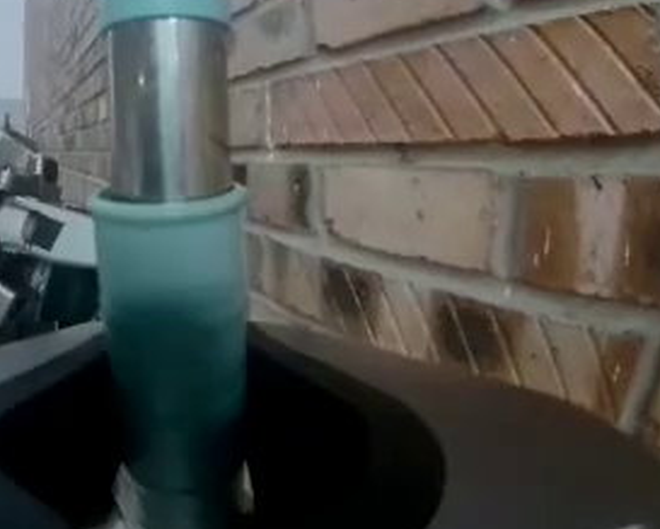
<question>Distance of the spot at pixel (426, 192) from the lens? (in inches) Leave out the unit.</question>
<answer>7.9</answer>
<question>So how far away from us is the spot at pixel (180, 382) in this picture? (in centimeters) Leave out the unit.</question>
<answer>8.5</answer>
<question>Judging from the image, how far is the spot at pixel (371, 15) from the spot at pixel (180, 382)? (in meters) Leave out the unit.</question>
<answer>0.207</answer>
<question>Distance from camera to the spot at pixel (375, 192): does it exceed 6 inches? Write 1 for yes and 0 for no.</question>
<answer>1</answer>
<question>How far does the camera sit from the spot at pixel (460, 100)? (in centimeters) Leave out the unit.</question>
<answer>17.4</answer>
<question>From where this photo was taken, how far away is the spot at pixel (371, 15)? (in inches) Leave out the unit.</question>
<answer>7.3</answer>
